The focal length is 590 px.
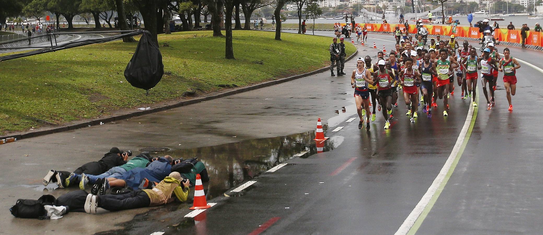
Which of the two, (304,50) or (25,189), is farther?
(304,50)

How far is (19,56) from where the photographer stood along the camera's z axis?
16984 millimetres

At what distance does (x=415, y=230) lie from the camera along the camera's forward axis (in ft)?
25.4

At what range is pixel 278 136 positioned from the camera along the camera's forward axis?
50.3ft

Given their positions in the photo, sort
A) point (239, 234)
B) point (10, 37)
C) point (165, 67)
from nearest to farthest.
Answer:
point (239, 234) < point (165, 67) < point (10, 37)

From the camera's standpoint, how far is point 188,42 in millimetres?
38219

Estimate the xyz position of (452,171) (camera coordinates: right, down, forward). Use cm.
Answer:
(335, 101, 1095)

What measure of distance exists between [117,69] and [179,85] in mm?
2814

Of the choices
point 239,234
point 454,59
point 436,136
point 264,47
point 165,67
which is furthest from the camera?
point 264,47

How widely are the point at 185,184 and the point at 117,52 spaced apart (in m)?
21.1

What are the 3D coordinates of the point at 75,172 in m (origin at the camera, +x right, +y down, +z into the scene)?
(-3.46, 0.98, 10.45)

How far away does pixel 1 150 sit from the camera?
13.7m

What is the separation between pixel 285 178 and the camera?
10898 millimetres

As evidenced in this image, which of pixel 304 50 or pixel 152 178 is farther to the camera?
pixel 304 50

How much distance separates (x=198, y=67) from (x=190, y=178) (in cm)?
1802

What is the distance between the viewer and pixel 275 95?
2427cm

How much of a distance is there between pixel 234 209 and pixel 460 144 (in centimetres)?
682

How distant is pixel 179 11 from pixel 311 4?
687 inches

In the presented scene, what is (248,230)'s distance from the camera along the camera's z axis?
26.2ft

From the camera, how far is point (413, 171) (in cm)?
1108

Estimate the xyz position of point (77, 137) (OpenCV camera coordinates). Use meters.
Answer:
(-5.06, 0.51, 15.41)

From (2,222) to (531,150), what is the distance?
10320 mm

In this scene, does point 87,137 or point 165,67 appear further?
point 165,67
